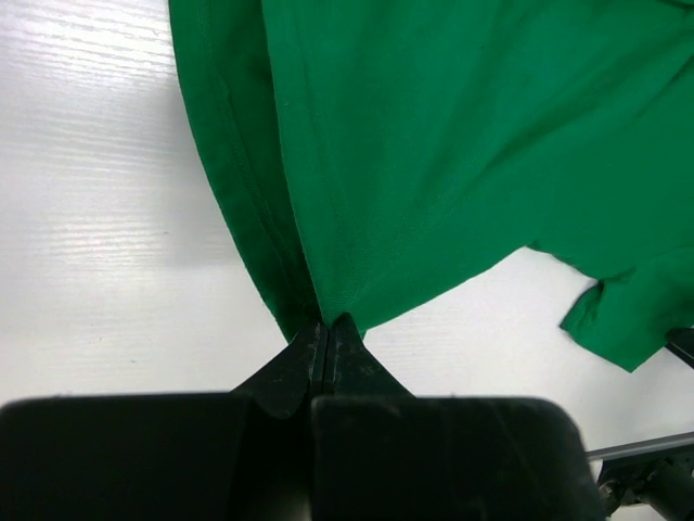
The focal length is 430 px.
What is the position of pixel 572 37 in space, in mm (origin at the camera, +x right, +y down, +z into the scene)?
(148, -152, 279)

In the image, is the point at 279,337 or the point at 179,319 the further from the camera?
the point at 279,337

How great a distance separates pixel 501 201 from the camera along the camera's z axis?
1.016 ft

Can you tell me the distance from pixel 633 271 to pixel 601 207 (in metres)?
0.09

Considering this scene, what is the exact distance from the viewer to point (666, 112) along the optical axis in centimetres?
32.8

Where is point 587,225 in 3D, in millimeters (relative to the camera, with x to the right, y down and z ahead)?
(193, -34, 343)

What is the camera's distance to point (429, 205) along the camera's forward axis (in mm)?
289

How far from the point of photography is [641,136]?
332 millimetres

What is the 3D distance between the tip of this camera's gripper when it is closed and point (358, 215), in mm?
132

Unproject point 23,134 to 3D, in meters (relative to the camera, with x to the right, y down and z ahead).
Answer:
(-0.163, -0.066, 0.210)

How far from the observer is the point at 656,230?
1.193 ft

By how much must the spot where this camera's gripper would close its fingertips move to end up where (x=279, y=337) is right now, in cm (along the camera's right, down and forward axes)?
(-4.4, 3.3, 14.8)

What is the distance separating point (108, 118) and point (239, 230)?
3.46 inches

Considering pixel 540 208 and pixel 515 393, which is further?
pixel 515 393

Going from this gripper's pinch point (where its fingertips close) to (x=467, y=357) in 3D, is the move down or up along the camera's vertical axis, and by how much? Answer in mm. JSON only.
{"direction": "down", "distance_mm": 62}

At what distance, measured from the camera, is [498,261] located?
1.081 ft

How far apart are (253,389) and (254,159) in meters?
0.19

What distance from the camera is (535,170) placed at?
0.31 m

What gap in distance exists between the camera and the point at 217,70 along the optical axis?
227 millimetres

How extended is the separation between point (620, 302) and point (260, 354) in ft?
1.09

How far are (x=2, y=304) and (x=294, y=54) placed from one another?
0.701ft

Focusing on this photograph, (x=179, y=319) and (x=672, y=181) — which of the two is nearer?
(x=179, y=319)

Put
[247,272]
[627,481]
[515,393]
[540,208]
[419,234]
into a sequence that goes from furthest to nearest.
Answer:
[627,481]
[515,393]
[540,208]
[419,234]
[247,272]

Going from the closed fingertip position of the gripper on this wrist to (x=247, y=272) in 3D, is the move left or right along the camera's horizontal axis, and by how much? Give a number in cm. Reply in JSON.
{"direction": "left", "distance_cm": 5.6}

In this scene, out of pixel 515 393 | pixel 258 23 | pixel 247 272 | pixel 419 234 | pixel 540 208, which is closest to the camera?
pixel 258 23

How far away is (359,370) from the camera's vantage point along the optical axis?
0.291 feet
